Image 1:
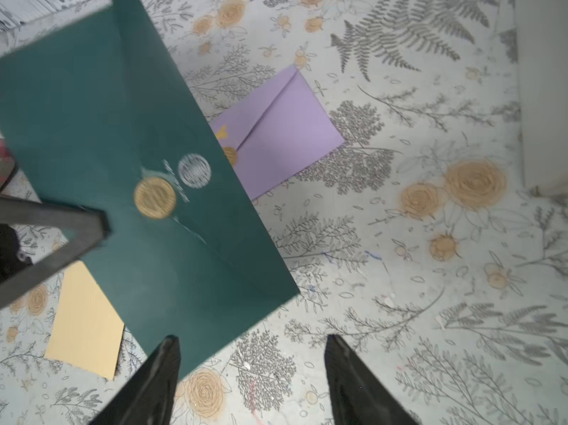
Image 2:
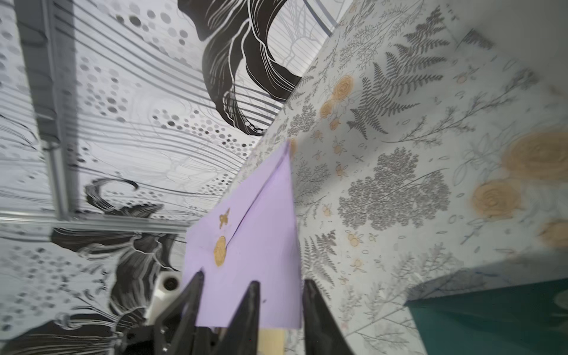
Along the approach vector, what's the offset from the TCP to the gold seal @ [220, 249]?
8.2 cm
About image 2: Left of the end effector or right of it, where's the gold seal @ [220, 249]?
left
